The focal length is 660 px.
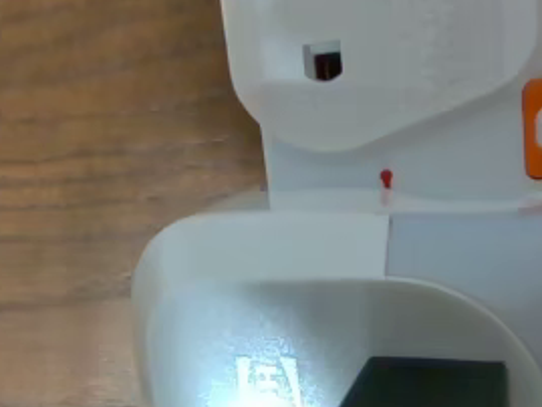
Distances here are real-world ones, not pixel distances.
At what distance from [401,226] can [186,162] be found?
0.07m

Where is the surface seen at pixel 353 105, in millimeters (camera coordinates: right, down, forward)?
(13, -16, 106)

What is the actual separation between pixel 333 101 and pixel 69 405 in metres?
0.12

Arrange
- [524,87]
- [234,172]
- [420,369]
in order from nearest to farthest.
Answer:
[420,369], [524,87], [234,172]

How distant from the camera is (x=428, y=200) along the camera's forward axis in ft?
0.34

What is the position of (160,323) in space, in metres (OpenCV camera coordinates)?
(-0.016, 0.017, 0.092)

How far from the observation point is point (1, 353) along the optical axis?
176 millimetres

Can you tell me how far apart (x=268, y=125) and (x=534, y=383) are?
0.06m

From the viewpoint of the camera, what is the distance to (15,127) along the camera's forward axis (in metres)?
0.16

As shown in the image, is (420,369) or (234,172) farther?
(234,172)

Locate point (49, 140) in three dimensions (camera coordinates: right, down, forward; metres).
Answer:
(-0.054, -0.015, 0.158)

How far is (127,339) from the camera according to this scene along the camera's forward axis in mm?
162

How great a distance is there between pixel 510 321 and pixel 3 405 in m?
0.15

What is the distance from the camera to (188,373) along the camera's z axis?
0.300 ft

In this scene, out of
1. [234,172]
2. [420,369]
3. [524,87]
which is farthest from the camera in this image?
[234,172]

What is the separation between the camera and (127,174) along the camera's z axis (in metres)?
0.15

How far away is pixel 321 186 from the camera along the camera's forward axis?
0.11 meters

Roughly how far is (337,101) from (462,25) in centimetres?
2.2

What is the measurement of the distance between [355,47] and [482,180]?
29 mm

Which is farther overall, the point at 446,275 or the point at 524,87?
the point at 524,87

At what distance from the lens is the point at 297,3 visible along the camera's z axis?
4.10 inches

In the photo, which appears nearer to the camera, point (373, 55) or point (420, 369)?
point (420, 369)

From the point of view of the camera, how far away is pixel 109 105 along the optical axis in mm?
151
